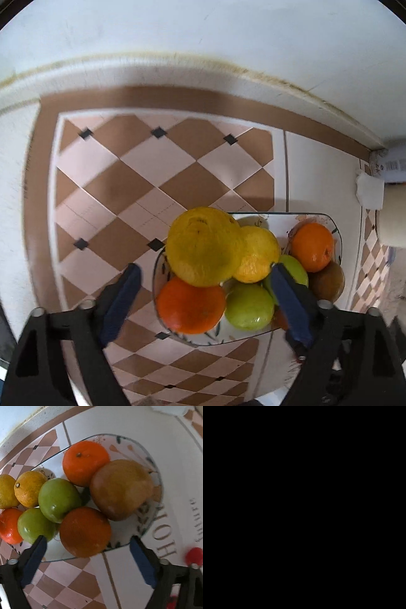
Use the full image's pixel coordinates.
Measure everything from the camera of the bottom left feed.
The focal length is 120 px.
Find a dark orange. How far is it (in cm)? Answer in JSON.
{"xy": [86, 532], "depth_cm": 10.3}
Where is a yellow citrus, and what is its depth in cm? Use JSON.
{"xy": [3, 492], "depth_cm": 15.4}
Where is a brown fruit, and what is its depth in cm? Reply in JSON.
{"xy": [120, 489], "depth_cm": 9.6}
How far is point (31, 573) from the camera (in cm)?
7.2
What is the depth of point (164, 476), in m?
0.142
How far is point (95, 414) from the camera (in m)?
0.196
